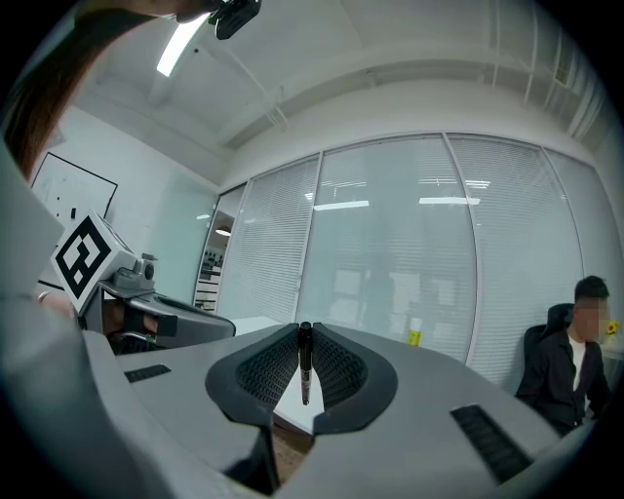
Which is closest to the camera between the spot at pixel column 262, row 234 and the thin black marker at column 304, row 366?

thin black marker at column 304, row 366

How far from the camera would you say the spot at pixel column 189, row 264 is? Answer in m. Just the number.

1.872

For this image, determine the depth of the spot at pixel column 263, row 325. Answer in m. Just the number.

0.894

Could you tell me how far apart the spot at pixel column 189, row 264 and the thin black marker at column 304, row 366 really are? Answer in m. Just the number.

2.585

